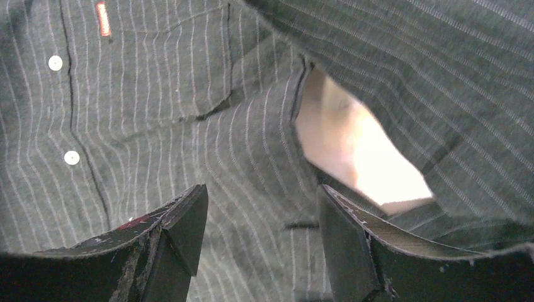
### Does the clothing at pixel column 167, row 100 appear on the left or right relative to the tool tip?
left

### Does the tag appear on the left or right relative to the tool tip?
left

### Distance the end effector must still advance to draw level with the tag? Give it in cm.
approx. 14.8cm

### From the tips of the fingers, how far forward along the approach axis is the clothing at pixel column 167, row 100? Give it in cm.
approx. 9.5cm

